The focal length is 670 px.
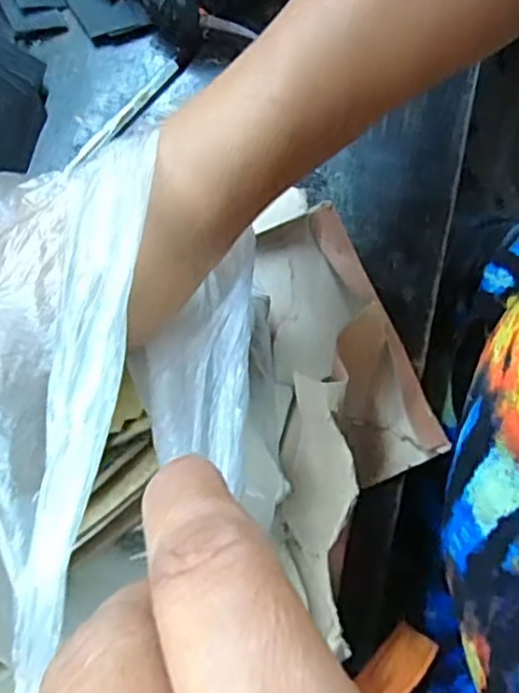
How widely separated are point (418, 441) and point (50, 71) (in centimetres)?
30.5

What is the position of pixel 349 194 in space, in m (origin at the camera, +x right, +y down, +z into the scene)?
(0.052, -0.087, 0.369)

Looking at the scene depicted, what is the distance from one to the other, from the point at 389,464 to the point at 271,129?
0.585 feet

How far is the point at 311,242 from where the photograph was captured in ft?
1.165

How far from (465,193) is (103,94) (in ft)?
2.834

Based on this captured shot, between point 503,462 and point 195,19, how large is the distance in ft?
0.946

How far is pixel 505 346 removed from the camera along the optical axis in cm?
30.8

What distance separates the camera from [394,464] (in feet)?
1.098

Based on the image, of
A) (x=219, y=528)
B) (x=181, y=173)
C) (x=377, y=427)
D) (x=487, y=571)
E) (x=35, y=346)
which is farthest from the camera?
(x=377, y=427)

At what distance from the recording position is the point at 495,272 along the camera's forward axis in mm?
396

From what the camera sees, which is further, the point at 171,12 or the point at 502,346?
the point at 171,12

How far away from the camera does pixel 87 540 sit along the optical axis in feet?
0.946

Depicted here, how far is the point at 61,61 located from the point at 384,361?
269 millimetres

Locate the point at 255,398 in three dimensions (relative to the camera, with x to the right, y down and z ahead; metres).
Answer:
(-0.002, 0.022, 0.315)

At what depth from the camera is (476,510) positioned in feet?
1.021

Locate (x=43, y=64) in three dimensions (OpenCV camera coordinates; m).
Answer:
(-0.135, -0.176, 0.395)

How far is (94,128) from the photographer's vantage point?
1.266 feet

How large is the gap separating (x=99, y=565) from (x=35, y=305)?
0.121 meters

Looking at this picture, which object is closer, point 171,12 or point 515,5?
point 515,5

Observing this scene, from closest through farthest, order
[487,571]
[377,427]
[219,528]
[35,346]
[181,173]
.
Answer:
[219,528] < [35,346] < [181,173] < [487,571] < [377,427]

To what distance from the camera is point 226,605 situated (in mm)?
99

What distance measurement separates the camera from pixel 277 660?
0.094m

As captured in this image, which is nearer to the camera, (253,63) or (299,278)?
(253,63)
